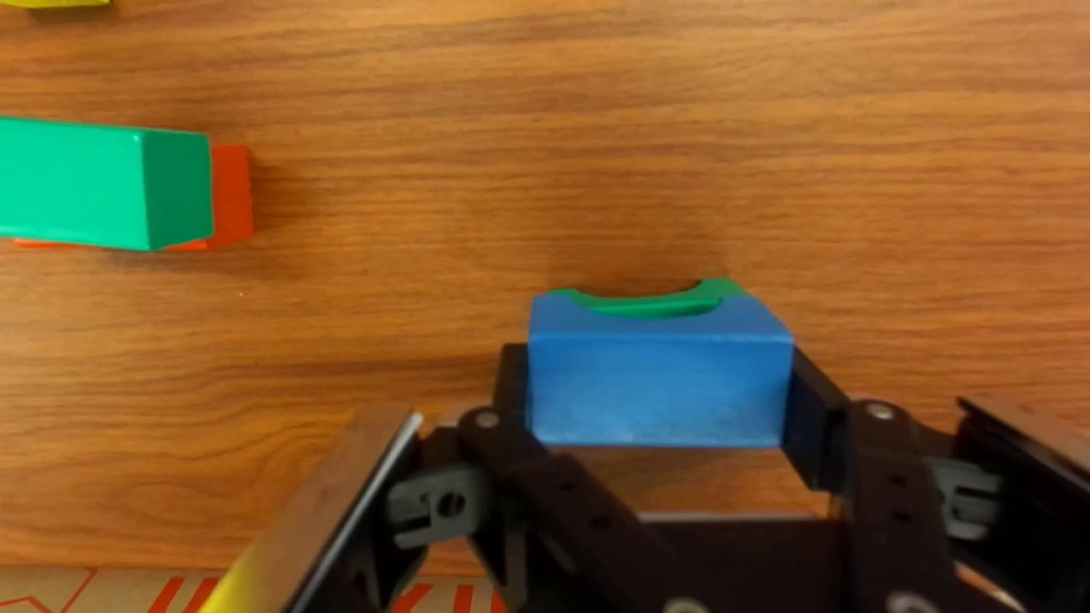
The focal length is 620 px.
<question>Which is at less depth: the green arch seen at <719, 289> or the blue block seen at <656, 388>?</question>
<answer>the blue block</answer>
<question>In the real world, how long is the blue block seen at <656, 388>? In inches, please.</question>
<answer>about 2.5 inches</answer>
